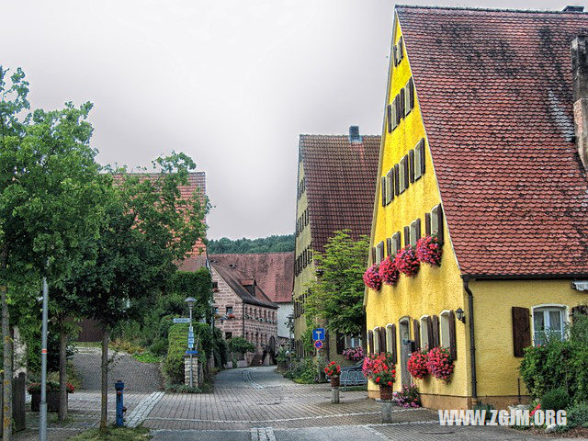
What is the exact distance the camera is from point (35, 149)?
1344 centimetres

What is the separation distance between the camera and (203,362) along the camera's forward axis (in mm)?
37156

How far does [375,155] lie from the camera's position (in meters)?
50.9

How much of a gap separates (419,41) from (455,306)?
9338 millimetres

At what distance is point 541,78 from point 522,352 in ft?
31.1

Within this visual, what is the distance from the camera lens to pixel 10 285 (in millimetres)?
13641

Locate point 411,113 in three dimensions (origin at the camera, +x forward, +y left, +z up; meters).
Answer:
(25.48, -3.59, 3.28)

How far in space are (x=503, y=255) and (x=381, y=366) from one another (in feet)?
22.3

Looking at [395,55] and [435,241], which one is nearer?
[435,241]

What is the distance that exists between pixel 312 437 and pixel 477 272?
579 cm

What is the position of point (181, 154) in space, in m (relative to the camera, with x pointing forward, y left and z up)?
(22.11, 2.99, 1.75)

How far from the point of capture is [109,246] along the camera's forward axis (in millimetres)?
19250

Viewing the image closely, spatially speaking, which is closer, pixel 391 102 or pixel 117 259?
pixel 117 259

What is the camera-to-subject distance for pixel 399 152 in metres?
27.1

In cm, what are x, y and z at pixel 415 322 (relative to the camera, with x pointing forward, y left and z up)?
(2469, -362, -301)

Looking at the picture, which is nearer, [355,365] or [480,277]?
[480,277]

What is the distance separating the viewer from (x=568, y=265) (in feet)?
67.5

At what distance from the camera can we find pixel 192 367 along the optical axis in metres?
34.6

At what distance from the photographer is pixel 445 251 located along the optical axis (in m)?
21.8

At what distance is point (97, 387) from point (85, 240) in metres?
19.3

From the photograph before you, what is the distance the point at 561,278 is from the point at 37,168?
512 inches

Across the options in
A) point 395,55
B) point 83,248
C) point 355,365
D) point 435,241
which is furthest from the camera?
point 355,365

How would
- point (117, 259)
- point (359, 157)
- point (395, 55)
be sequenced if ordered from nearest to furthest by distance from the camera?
point (117, 259) → point (395, 55) → point (359, 157)
